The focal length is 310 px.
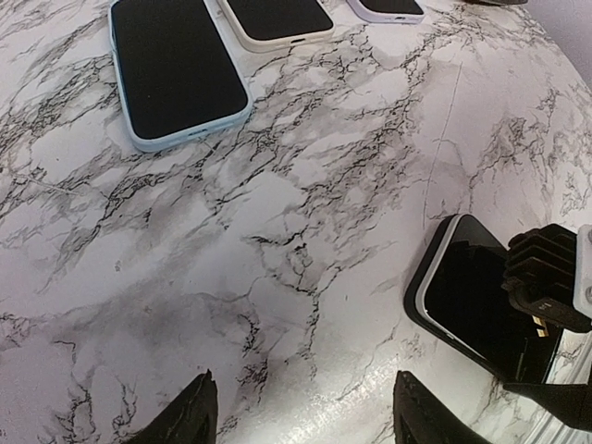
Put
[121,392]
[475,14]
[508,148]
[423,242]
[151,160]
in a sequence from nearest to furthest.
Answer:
[121,392] < [151,160] < [423,242] < [508,148] < [475,14]

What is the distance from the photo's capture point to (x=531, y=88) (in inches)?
10.52

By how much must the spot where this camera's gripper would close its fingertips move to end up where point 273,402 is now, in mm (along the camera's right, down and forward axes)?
(-16, 37, 51)

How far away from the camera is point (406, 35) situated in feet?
0.770

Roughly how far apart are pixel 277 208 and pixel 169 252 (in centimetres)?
6.3

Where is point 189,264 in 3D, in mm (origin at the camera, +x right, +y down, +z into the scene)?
(-58, 18, 153)

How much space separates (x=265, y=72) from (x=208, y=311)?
15.4 cm

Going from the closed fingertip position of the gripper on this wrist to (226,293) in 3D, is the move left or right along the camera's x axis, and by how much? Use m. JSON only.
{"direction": "left", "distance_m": 0.040}

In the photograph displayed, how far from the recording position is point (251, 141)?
0.581 feet

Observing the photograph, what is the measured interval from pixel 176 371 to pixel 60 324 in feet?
0.233

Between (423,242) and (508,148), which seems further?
(508,148)

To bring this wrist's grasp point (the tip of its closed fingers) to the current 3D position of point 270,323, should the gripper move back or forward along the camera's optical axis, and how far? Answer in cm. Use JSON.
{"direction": "forward", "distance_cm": 6.2}

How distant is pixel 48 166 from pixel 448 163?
0.268 meters

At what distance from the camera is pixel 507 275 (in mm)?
109

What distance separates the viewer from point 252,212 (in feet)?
0.548

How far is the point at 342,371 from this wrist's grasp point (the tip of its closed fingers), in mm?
70

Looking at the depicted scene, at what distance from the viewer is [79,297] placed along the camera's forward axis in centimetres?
13.6

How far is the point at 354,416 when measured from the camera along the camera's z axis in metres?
0.150

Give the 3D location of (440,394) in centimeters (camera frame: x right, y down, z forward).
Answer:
(8.6, 10.3, 16.2)

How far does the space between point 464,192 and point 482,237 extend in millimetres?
36

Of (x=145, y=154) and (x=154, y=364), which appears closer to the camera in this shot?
(x=154, y=364)

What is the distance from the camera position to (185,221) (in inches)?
6.23

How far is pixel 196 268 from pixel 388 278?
10.6 cm

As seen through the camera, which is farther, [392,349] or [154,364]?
[392,349]

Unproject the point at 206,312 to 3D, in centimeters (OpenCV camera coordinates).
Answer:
(-4.8, 4.2, 14.9)

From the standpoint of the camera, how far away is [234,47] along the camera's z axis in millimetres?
193

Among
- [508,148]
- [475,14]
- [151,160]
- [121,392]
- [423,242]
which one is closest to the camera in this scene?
[121,392]
